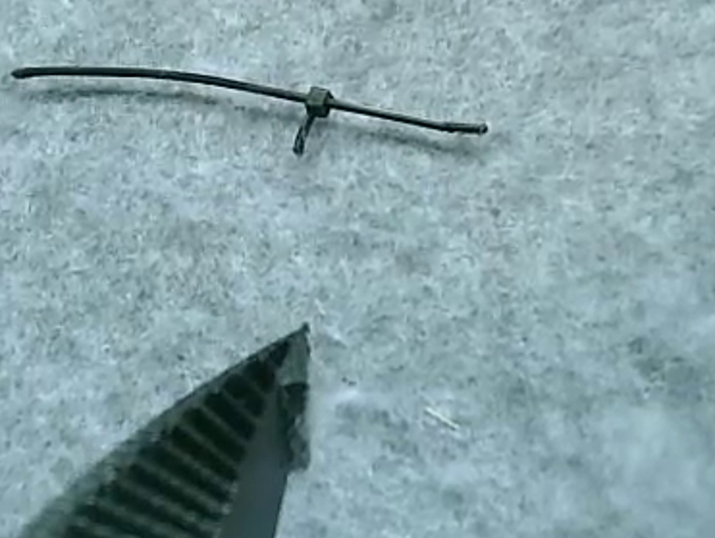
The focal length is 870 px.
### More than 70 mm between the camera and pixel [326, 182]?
Yes.

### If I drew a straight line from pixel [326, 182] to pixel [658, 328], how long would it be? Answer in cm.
About 6.7 cm.

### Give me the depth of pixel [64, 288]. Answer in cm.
About 18.3 cm.

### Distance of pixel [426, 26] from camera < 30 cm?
Yes.

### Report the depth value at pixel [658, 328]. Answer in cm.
About 14.9 cm.

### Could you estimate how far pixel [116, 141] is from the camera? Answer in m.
About 0.190 m.

